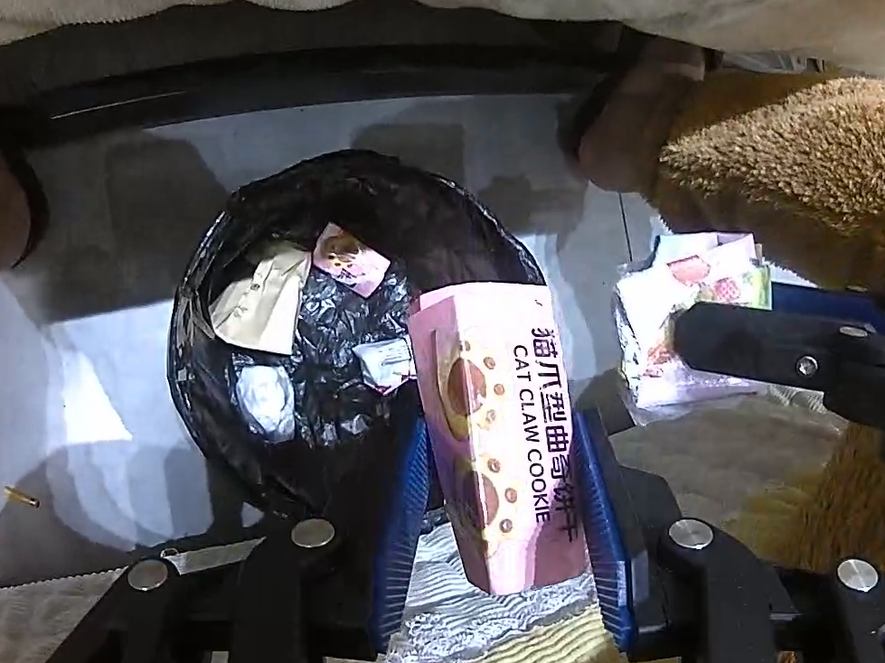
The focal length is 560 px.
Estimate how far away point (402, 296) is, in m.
0.47
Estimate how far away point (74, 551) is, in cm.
34.7
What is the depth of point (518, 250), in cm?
36.1
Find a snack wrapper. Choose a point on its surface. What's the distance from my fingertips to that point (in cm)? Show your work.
Where the fingertips would meet: pixel (505, 440), depth: about 13.1 cm
Snack wrapper: pixel (484, 340), depth: about 11.0 cm
Ahead = object depth - fingertip depth = 11.0 - 13.1 = -2.1 cm
Right of the fingertips: about -0.4 cm
Down from the fingertips: about -2.6 cm
Total distance = sqrt(ahead^2 + right^2 + down^2) = sqrt((-2.1)^2 + (-0.4)^2 + (-2.6)^2) = 3.4 cm
